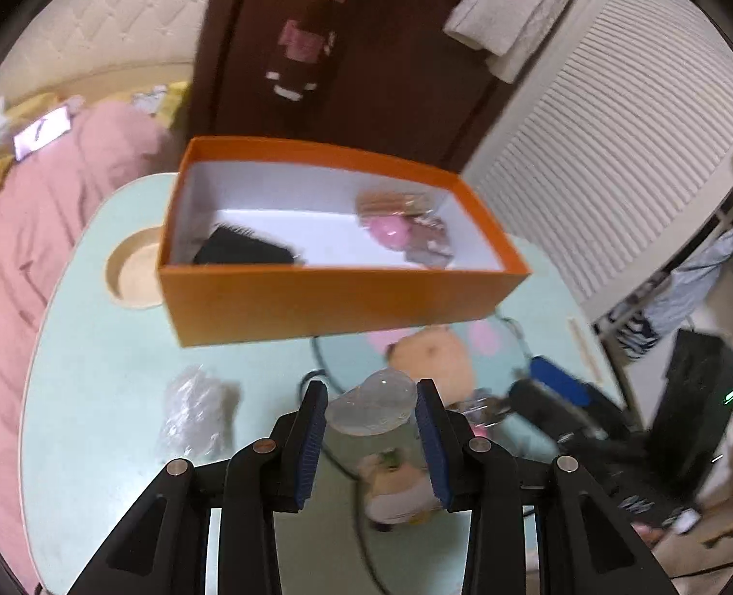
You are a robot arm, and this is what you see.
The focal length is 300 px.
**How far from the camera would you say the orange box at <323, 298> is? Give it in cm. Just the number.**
14.7

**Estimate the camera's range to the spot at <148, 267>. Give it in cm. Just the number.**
17.7

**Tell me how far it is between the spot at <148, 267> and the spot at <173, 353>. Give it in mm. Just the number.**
84

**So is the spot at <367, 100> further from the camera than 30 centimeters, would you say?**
Yes.

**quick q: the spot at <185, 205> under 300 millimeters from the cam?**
Yes.

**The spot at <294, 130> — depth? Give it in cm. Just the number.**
64.2

